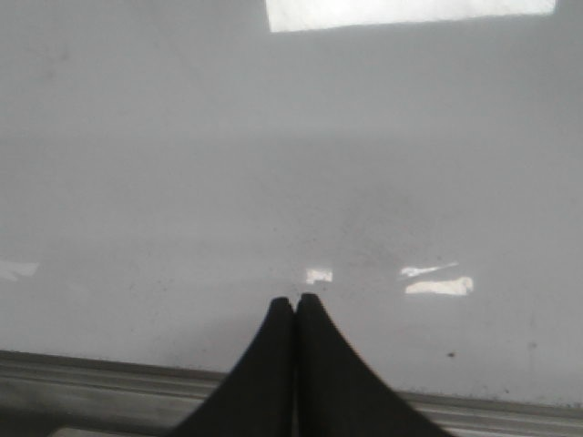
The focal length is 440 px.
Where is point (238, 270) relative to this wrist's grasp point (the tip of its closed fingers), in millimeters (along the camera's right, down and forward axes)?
(-20, -11, 33)

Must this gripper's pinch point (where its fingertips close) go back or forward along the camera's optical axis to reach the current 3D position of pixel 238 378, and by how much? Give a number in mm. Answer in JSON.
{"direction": "back", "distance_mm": 40}

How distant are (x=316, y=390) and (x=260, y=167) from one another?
89mm

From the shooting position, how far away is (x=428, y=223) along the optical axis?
139 millimetres

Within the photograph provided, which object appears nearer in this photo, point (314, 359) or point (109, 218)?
point (314, 359)

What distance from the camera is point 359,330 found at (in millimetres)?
142

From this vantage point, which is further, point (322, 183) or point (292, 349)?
point (322, 183)

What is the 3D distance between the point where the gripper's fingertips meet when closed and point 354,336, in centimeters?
3.2

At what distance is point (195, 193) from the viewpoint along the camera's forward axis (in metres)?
0.153

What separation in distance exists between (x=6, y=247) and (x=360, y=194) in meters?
0.128

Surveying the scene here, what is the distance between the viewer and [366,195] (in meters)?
0.143

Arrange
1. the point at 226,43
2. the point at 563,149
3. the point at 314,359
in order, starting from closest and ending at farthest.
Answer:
the point at 314,359, the point at 563,149, the point at 226,43

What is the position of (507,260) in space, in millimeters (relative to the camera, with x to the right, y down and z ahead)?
(64, 16, 135)

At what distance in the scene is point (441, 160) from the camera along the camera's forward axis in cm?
14.0

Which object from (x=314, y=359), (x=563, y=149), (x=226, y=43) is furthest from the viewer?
(x=226, y=43)

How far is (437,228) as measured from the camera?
0.138m

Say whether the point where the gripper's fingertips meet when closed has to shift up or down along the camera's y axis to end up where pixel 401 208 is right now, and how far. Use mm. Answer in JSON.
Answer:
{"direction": "up", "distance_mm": 32}

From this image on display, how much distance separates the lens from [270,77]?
5.94 inches

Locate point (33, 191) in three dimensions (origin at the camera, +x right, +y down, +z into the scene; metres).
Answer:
(-0.095, -0.006, 0.163)

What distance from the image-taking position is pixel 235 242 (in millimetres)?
150

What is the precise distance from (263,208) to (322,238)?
22mm

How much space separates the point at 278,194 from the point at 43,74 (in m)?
0.099

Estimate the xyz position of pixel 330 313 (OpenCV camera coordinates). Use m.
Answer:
(0.011, 0.034, 0.145)

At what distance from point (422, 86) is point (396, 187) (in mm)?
33

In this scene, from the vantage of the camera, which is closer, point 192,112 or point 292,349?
point 292,349

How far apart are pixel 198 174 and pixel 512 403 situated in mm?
120

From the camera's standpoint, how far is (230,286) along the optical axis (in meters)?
0.151
